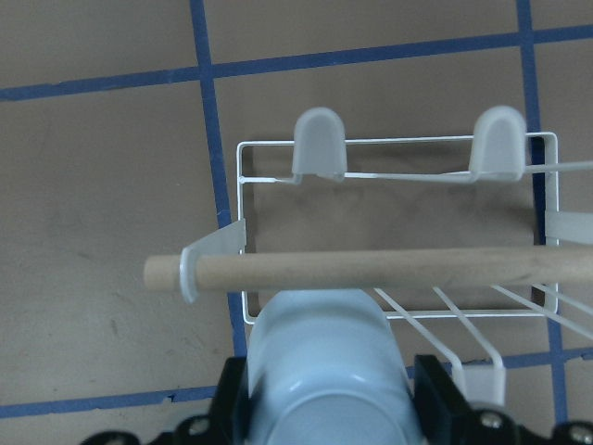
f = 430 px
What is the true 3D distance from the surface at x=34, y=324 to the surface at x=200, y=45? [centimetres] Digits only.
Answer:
24.5
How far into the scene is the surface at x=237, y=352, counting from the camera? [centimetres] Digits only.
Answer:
32.7
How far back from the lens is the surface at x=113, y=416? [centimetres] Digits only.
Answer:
33.1
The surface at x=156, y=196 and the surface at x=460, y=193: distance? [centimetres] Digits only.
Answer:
22.5
